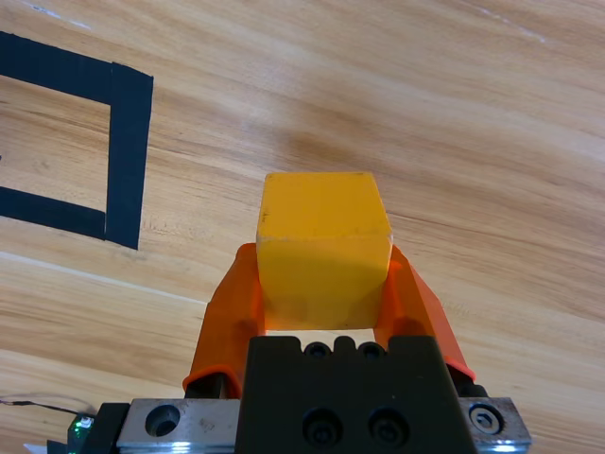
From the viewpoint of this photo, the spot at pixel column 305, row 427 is 6.6 cm away.
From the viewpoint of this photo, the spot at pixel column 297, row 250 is 11.0 cm away.
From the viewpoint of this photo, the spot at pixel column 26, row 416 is 31.1 cm away.
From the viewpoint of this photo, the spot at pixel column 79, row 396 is 29.6 cm away.
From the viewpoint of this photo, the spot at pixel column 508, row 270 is 22.3 cm away.
